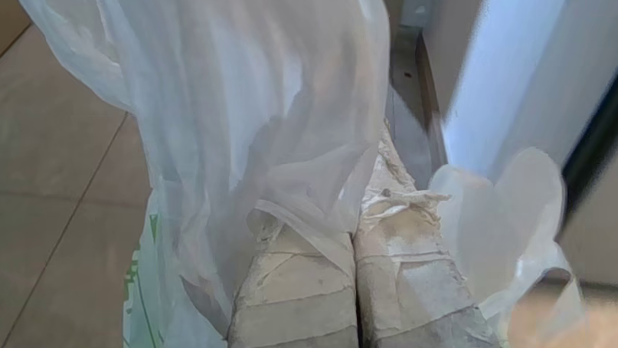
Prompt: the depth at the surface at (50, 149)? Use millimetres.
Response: Roughly 1013 mm

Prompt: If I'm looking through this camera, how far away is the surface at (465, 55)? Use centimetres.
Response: Roughly 89.4 cm

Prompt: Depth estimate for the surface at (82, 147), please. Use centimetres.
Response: Roughly 102.5 cm

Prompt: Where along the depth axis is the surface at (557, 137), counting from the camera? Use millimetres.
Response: Roughly 675 mm

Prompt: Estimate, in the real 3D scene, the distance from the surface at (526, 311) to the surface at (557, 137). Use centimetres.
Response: Roughly 31.1 cm

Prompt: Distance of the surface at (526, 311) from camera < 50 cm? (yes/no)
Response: No

